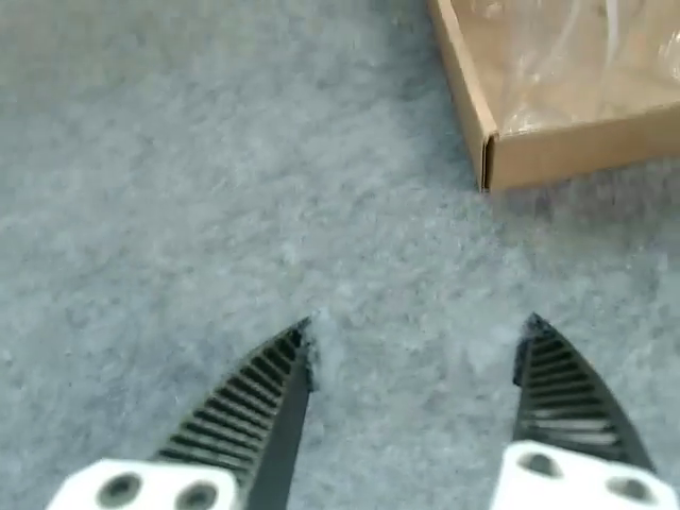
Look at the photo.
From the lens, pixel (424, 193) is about 22.3cm away.
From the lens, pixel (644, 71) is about 22.4cm away.
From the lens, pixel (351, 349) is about 19.9cm away.
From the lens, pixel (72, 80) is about 31.7cm away.
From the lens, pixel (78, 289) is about 24.3cm away.
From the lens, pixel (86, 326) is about 23.3cm away.
